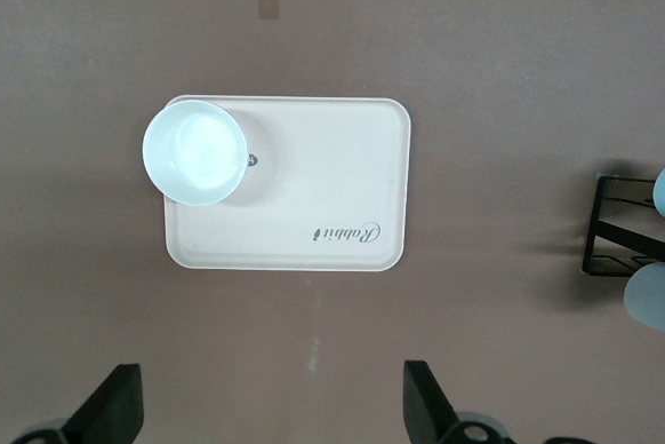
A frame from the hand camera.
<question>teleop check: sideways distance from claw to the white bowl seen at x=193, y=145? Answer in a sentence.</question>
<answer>Relative to the jaws, the side-to-side position of the white bowl seen at x=193, y=145 is 12.3 centimeters to the left.</answer>
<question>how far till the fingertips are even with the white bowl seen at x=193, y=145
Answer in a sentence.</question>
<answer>Along the tool axis, the white bowl seen at x=193, y=145 sits beyond the tool tip by 38.5 centimeters.</answer>
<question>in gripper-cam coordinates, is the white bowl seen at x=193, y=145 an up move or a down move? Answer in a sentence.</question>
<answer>Seen from the hand camera, aiming at the white bowl seen at x=193, y=145 calls for a shift up.</answer>
